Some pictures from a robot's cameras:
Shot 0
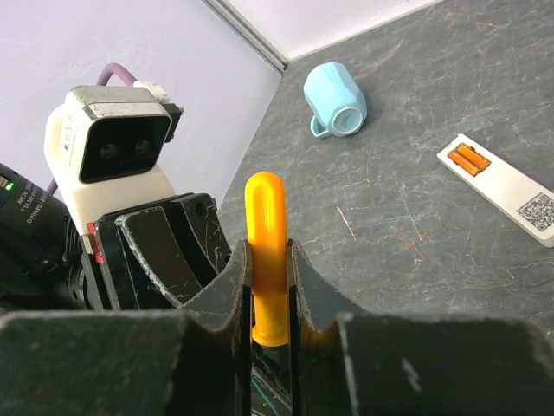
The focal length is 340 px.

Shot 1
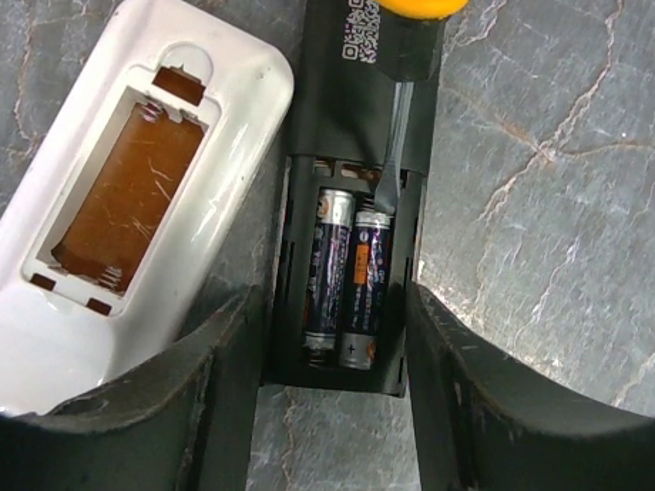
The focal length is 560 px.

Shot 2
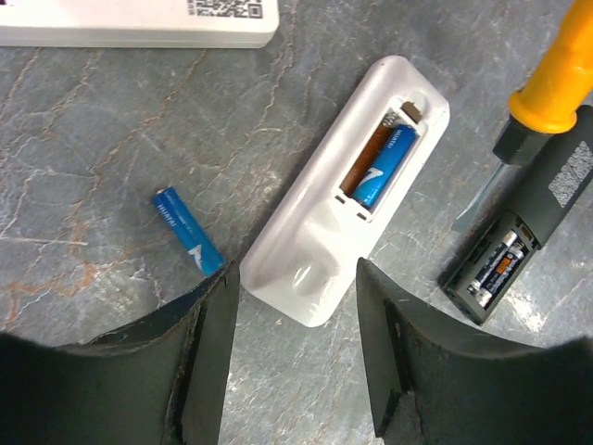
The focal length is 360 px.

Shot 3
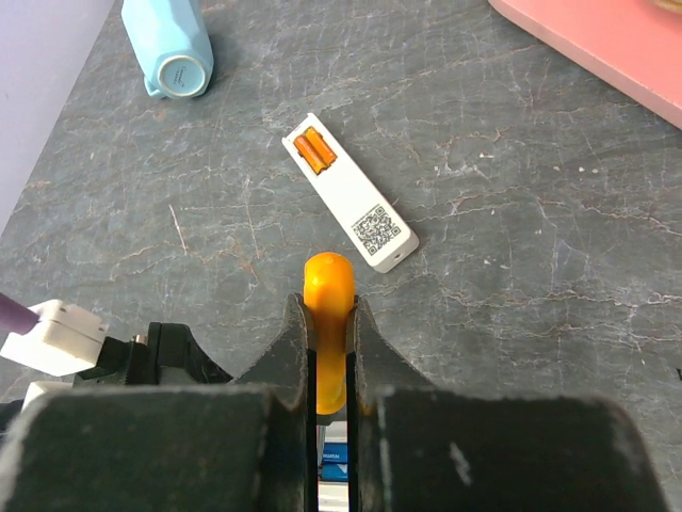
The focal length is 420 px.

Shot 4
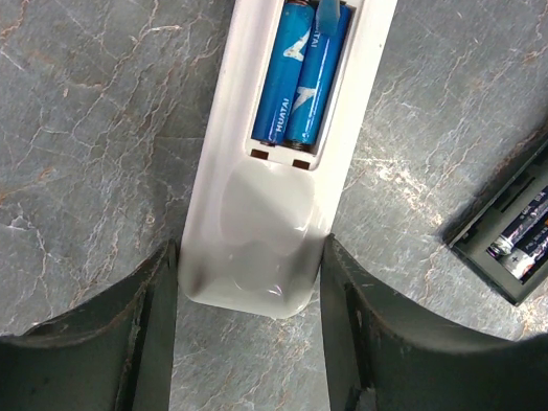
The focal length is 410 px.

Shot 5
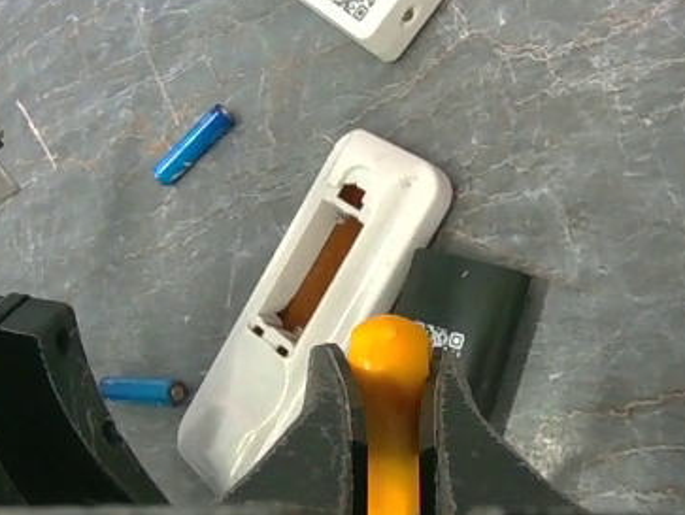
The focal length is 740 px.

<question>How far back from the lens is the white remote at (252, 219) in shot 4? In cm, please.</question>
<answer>about 13.4 cm</answer>
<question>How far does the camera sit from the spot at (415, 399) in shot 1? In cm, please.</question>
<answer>about 13.3 cm</answer>
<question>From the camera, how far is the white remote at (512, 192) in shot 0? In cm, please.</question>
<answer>about 30.6 cm</answer>
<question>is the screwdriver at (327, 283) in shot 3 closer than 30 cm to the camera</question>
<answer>yes</answer>
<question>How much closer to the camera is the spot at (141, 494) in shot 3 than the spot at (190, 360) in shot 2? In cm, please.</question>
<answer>5.4 cm</answer>
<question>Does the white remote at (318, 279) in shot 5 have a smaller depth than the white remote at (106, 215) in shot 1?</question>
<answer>no</answer>
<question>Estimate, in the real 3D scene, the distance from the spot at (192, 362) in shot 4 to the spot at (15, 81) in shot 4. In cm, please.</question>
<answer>about 12.1 cm</answer>
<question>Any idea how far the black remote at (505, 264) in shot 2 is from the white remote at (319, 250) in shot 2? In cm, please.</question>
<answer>about 12.1 cm</answer>
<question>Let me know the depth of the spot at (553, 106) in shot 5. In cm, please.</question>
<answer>about 23.0 cm</answer>
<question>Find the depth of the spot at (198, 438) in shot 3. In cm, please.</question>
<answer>about 3.6 cm</answer>
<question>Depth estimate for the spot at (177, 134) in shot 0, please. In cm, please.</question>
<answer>about 76.8 cm</answer>
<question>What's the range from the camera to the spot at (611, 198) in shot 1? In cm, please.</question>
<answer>about 17.2 cm</answer>
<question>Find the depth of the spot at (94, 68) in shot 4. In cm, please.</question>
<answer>about 13.6 cm</answer>
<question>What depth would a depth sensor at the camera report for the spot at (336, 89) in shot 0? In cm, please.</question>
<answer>about 50.1 cm</answer>
